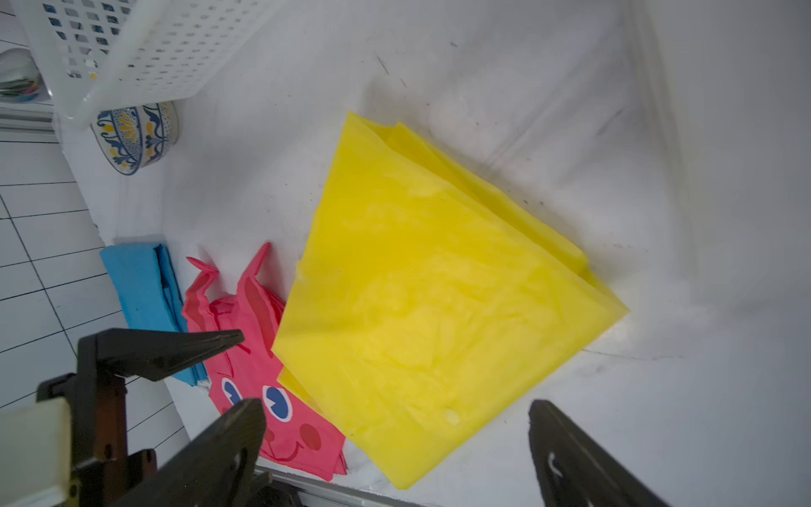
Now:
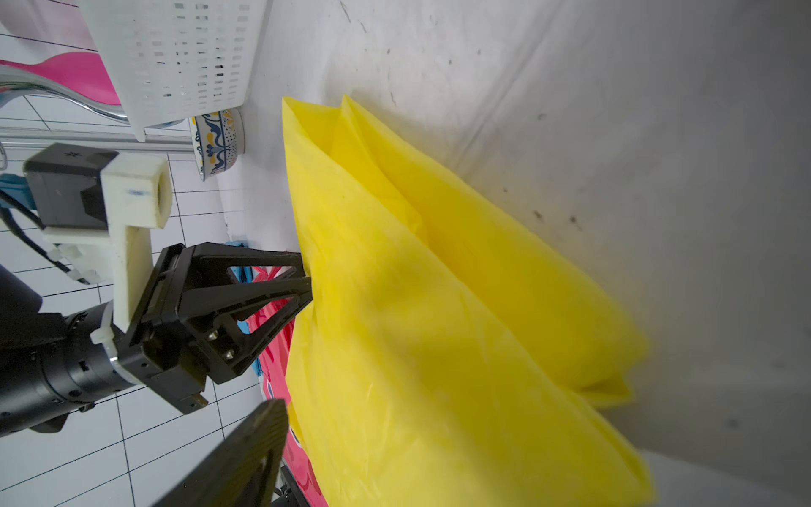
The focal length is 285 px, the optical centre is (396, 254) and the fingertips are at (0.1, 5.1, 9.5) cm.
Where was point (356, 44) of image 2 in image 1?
[395, 91]
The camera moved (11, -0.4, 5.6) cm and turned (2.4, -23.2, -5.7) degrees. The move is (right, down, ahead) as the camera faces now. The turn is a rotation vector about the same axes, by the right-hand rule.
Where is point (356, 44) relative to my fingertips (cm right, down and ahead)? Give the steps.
Same point in image 1: (395, 91)
Lens distortion: small
Without the rotation = (395, 91) rotated by (-2.4, 23.2, 5.7) degrees = (533, 98)
Disparity in x = 533 - 356 = 177 px
Pixels from centre = 533 - 396 = 137 px
Depth = (focal length × move right - pixels from centre × move ahead) / disparity = (285 × 11 - 137 × 5.6) / 177 = (3135 - 767.2) / 177 = 2367.8 / 177 = 13.4 cm
Right of the camera ≈ -1.9 cm
Down from the camera ≈ -9.2 cm
Offset = (right, down, depth) - fingertips = (-1.9, -9.2, 13.4) - (0.1, 5.1, 9.5) = (-2.0, -14.3, 3.9) cm
Is that point where the fingertips would close? no
